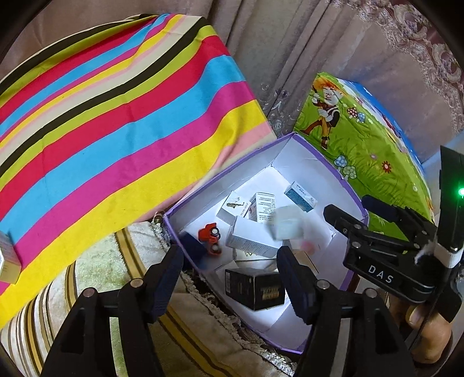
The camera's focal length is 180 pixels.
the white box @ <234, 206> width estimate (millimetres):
40
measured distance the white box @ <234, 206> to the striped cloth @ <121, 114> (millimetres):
252
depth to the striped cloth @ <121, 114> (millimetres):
238
